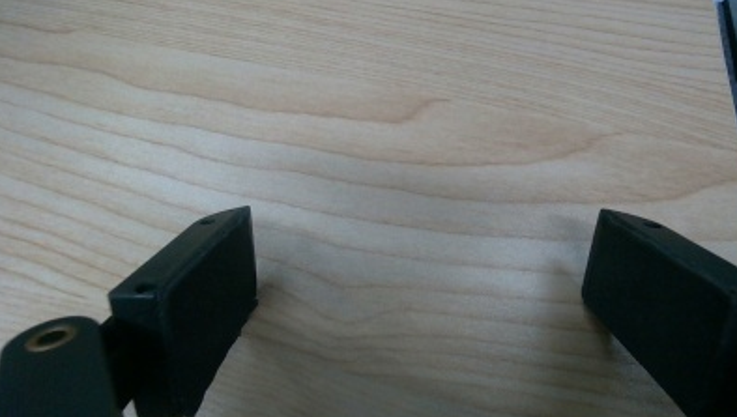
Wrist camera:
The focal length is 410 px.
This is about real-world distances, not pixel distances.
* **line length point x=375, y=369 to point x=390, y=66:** 9.6 cm
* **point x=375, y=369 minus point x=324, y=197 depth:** -2.2 cm
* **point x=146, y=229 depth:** 11.1 cm
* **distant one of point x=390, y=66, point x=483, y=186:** Point x=390, y=66
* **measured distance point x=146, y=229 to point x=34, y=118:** 6.0 cm
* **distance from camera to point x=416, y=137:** 12.3 cm
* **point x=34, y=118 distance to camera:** 13.1 cm
